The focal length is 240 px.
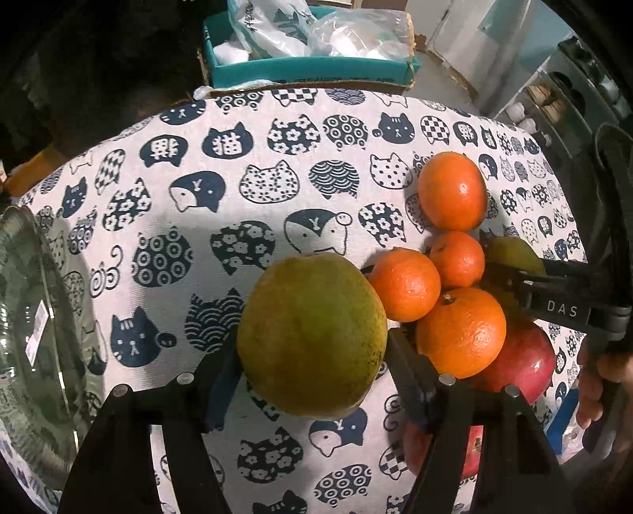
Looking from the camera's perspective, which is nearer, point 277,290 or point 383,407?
point 277,290

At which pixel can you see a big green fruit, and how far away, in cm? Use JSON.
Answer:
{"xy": [313, 336], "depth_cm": 7.6}

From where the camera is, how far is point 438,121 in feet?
0.659

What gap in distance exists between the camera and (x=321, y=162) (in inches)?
6.78

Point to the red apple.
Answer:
(522, 368)

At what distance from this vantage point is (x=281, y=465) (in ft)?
0.356

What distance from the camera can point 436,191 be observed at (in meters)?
0.152

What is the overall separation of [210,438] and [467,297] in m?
0.171

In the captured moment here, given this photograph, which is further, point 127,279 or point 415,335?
point 415,335

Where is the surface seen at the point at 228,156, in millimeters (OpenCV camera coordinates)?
(-62, -79, 154)

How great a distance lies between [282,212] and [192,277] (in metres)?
0.070

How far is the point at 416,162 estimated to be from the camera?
196 millimetres

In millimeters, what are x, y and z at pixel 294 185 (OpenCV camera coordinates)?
(-14, -56, 163)

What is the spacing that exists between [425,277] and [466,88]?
1697 mm

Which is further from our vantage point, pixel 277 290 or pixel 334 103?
pixel 334 103

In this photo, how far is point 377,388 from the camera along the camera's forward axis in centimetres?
14.2

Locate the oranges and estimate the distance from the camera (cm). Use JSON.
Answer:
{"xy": [453, 192], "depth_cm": 14.4}

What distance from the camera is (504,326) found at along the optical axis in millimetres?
113

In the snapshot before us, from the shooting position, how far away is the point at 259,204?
0.500ft

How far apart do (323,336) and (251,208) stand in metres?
0.105
